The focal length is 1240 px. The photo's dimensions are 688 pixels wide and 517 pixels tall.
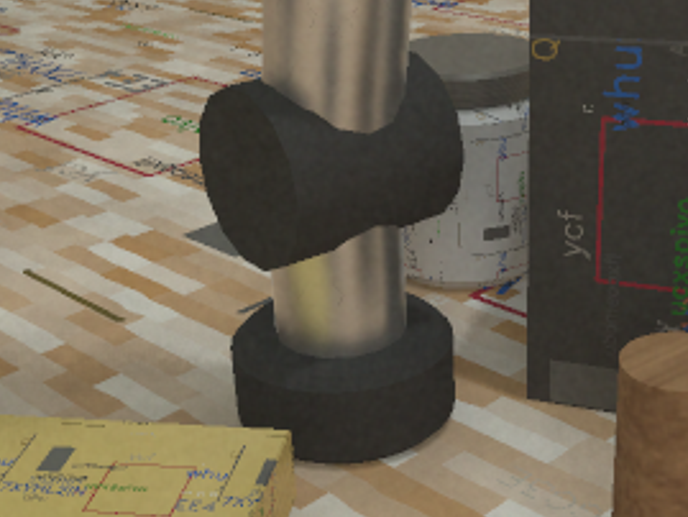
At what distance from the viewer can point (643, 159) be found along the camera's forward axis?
16.01 inches

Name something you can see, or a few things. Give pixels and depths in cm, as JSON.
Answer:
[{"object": "cylinder", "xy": [676, 479], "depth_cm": 31.9}, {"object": "box", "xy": [640, 106], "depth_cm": 40.0}]

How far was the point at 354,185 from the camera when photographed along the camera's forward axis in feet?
1.286

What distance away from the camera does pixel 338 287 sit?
41.6cm

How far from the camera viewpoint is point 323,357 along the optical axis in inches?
16.79

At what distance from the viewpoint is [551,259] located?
434 mm

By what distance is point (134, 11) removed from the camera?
111.3 cm

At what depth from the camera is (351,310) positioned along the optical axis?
0.419 meters

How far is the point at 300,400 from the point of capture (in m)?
0.416
